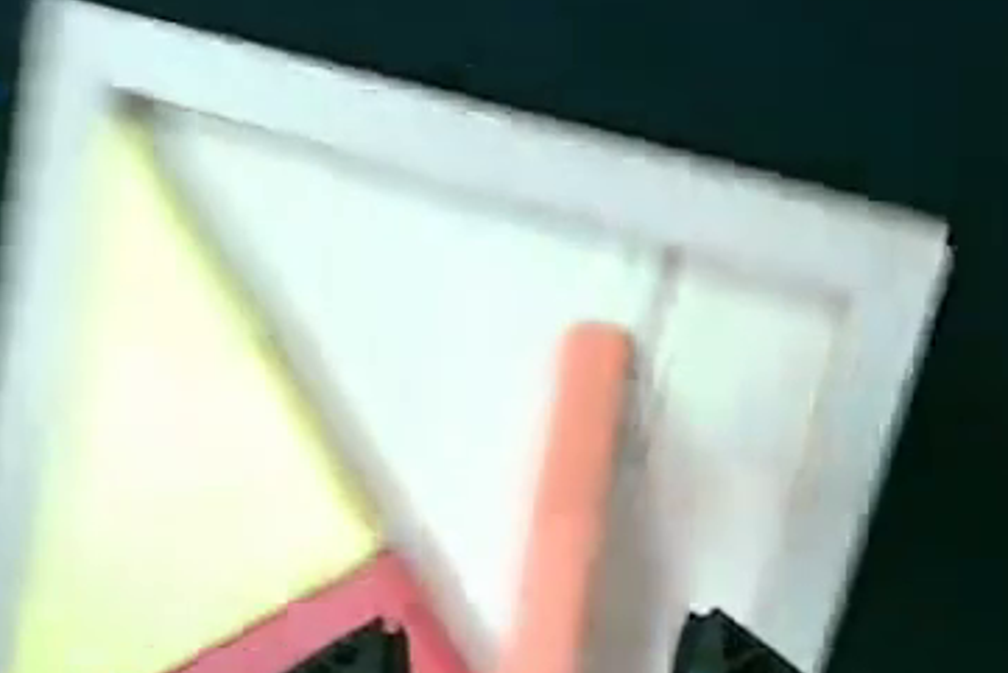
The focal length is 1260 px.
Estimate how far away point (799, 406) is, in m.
0.180
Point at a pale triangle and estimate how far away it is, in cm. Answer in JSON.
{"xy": [196, 498], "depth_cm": 19.2}
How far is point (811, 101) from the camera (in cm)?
17.5
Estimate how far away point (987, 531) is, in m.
0.181
